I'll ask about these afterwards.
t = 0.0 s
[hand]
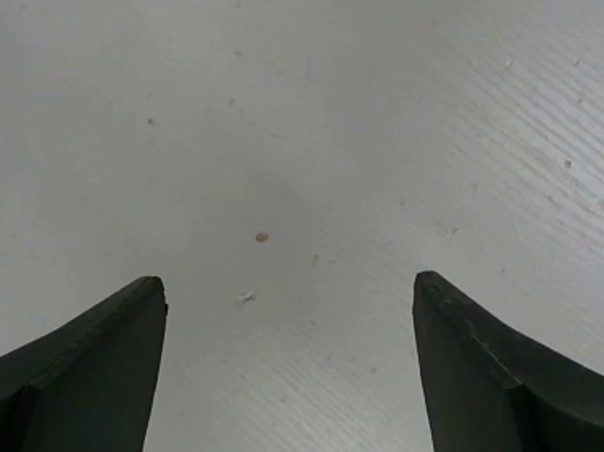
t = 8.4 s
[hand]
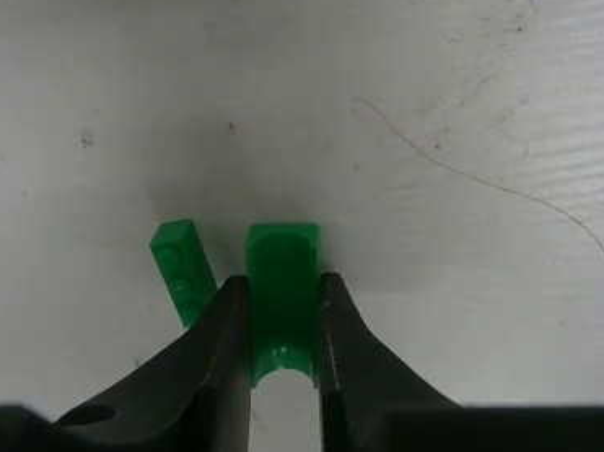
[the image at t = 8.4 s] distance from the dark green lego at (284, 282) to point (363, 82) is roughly 4.5 centimetres
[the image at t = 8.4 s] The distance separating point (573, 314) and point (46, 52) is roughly 13.4 centimetres.
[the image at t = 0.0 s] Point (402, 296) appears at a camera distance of 26.3 centimetres.
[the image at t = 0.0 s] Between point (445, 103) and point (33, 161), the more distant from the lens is point (33, 161).
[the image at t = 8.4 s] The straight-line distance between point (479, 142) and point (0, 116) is 10.5 centimetres.
